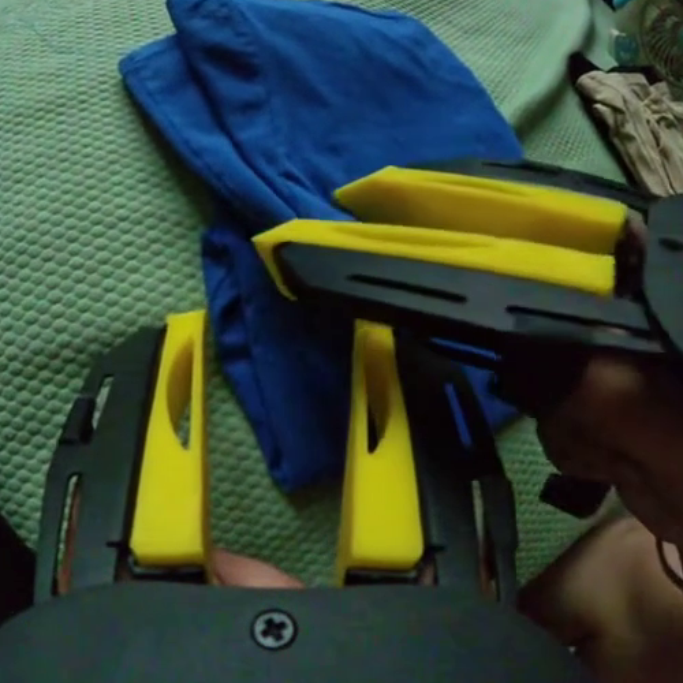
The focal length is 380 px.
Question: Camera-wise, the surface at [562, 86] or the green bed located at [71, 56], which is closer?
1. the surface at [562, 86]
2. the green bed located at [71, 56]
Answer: 2. the green bed located at [71, 56]

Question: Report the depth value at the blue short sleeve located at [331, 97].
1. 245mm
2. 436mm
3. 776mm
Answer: 1. 245mm

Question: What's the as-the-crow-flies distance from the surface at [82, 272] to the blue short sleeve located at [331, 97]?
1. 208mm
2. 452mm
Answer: 1. 208mm

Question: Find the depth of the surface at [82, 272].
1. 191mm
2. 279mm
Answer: 1. 191mm

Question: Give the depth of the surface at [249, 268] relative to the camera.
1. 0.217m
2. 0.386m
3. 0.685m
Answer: 1. 0.217m

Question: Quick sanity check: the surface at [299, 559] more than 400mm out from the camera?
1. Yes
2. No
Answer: 2. No

